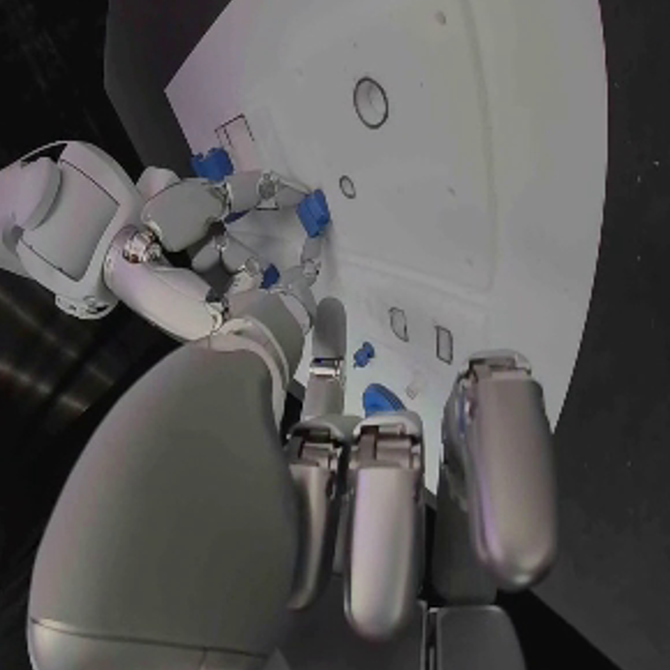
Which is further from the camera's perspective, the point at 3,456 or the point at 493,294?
the point at 3,456

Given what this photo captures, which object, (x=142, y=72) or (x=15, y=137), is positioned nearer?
(x=142, y=72)

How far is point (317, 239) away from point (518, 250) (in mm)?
139

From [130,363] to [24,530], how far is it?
0.841 meters

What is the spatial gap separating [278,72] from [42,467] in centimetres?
141.8

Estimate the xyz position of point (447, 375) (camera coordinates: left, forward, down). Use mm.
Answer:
(-77, 211, 20)

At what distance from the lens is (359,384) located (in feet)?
1.057

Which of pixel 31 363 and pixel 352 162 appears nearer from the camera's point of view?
pixel 352 162

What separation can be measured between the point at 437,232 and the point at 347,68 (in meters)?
0.081

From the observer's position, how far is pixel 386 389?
0.937ft

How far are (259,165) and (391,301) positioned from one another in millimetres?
138

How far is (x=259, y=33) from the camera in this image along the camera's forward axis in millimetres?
166

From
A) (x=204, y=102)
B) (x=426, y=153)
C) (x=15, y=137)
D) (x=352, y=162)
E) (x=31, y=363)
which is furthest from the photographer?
(x=31, y=363)

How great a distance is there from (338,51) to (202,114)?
194 mm

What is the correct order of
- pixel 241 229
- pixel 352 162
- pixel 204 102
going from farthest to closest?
pixel 241 229 → pixel 204 102 → pixel 352 162

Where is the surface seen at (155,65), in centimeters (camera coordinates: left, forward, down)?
(18.8, 27.8, -26.2)

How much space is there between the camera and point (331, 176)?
199 mm

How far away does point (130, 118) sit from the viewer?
1.423 ft

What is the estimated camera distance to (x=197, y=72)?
235 mm

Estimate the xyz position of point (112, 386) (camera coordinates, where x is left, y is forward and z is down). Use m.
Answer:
(0.858, 0.991, 0.147)

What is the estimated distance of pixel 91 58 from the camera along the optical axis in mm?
722

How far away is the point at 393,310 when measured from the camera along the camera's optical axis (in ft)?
0.729

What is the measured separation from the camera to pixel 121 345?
3.246 ft
